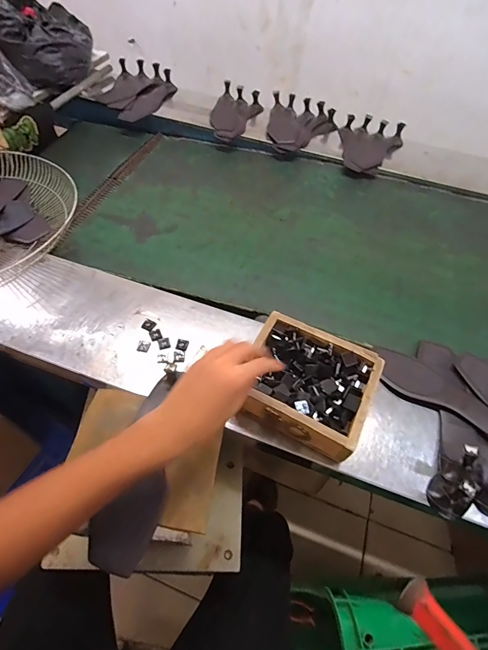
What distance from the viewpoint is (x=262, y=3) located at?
1.47m

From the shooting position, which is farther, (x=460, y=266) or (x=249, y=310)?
(x=460, y=266)

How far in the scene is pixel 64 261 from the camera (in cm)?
68.7

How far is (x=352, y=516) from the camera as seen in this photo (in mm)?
1165

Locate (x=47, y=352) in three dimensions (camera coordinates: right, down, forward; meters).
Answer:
(-0.314, 0.043, 0.549)

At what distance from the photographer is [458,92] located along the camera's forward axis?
4.628ft

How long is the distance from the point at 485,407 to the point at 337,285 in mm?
309

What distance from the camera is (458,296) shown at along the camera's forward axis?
2.246 ft

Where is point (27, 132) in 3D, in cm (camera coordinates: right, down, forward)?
(-56.6, -50.2, 89.1)

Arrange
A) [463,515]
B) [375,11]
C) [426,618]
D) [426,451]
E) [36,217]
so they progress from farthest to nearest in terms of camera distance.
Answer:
[375,11] → [36,217] → [426,451] → [463,515] → [426,618]

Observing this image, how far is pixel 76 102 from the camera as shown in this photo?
1.03m

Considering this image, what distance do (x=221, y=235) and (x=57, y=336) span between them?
1.271ft

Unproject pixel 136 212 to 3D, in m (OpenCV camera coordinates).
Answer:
(-0.254, -0.266, 0.809)

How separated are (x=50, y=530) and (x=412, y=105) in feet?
6.12

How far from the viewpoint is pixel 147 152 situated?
37.78 inches

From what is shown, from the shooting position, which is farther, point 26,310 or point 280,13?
point 280,13

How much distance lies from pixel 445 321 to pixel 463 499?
0.34 meters

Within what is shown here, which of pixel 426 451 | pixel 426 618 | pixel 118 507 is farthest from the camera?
pixel 426 451

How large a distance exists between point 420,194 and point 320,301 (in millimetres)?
456

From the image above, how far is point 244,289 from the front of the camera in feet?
2.22

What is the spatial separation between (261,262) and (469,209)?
0.56m

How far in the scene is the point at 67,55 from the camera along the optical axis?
3.173 ft
